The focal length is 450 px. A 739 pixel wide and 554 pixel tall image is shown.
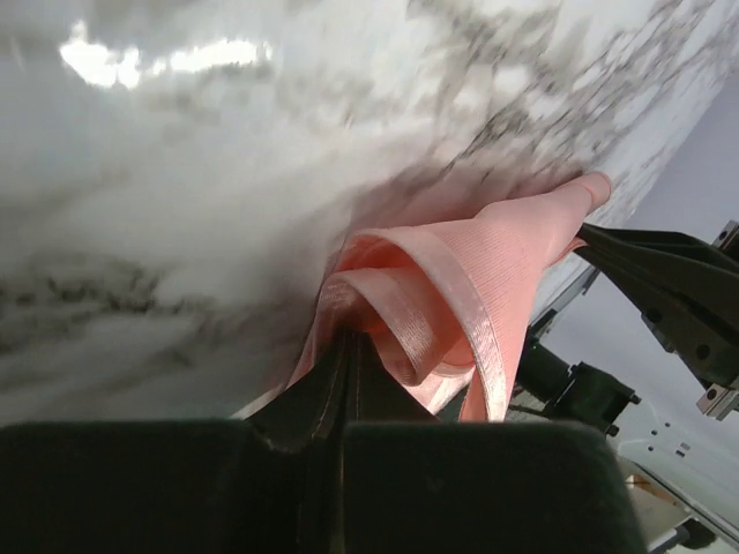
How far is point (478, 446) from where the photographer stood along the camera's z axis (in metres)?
0.032

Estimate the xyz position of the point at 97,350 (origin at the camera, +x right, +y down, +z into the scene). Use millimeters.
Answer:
(-47, 12, 77)

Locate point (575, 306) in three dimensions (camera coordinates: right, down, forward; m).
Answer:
(0.387, 0.046, 0.858)

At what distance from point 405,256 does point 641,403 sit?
51.8 centimetres

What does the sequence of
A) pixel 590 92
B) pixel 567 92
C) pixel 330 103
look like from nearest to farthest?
pixel 330 103
pixel 567 92
pixel 590 92

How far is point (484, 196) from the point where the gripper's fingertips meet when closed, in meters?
0.074

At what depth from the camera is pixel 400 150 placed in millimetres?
109

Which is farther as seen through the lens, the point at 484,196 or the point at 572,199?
the point at 572,199

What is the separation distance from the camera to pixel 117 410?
0.089 m

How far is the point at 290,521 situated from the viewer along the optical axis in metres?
0.056

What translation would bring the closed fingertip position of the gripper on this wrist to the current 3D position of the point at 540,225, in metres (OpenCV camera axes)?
(0.070, -0.040, 0.022)

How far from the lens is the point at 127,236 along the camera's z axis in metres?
0.068

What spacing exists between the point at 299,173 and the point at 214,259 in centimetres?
2.3

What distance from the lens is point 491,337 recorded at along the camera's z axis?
11.6 cm

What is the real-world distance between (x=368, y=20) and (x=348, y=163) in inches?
1.11

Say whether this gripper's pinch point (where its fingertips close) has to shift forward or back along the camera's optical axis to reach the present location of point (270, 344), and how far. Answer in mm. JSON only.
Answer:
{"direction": "back", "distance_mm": 30}

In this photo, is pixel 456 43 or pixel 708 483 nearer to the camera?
pixel 456 43

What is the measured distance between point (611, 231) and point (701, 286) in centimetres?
7.1

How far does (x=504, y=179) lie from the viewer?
0.578 ft

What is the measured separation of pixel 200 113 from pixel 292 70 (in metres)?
0.017

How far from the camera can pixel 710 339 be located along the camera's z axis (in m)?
0.212

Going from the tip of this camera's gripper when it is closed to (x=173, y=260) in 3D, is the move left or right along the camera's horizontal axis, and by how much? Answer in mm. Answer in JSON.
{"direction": "left", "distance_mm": 28}

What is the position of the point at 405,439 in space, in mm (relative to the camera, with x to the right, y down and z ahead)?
(2, 11, 32)

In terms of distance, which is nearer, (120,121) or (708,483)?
(120,121)

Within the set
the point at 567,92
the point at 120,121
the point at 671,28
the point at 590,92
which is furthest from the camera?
the point at 671,28

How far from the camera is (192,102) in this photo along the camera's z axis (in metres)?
0.063

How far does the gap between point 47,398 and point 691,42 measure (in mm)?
363
